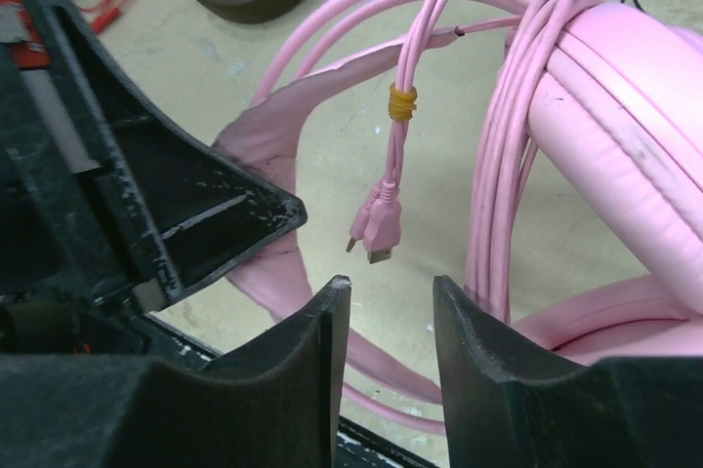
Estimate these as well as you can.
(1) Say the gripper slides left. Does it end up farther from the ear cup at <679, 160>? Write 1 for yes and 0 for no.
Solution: 1
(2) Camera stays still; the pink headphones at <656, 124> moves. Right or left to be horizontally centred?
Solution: left
